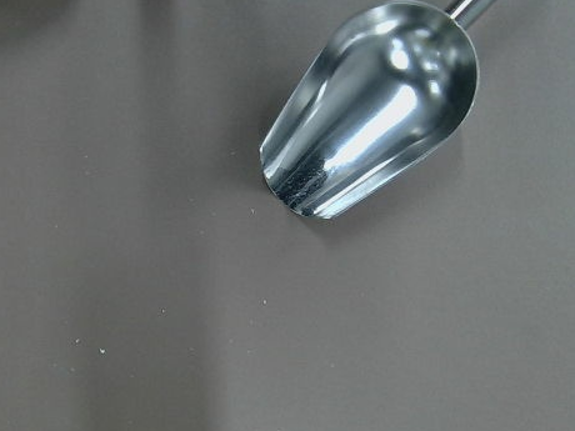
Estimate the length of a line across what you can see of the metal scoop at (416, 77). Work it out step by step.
True span ≈ 9.5 cm
Opposite edges: (347, 22), (466, 117)
Apparent span = √((466 − 347)² + (117 − 22)²) = 152 px
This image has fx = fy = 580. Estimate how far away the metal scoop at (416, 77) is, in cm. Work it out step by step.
Depth = focal length × true span ÷ apparent span = 580 × 9.5 ÷ 152 = 36.2 cm
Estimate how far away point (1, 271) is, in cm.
41.7
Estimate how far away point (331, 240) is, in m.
0.392
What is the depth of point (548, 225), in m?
0.377
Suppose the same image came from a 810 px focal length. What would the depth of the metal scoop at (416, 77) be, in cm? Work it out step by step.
Depth = focal length × true span ÷ apparent span = 810 × 9.5 ÷ 152 = 50.6 cm
